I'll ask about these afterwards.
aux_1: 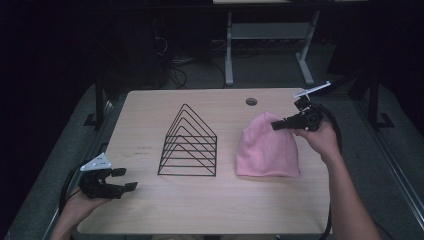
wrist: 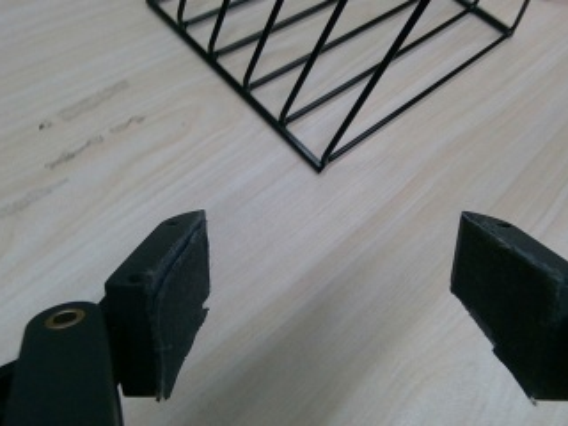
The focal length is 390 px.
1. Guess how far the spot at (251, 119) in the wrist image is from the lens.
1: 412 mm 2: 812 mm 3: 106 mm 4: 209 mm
4
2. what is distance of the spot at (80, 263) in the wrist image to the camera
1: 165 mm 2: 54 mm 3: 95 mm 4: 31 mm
1
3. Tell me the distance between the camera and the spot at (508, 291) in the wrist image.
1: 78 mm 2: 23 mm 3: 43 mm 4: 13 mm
1
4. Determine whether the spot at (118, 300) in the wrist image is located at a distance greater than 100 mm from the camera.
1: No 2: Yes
1
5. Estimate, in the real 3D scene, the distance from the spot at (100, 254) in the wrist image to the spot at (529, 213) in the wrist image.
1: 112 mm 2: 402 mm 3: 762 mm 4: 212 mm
4
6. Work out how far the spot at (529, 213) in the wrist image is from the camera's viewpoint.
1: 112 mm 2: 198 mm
2
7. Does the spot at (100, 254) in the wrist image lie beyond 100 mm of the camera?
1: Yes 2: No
1
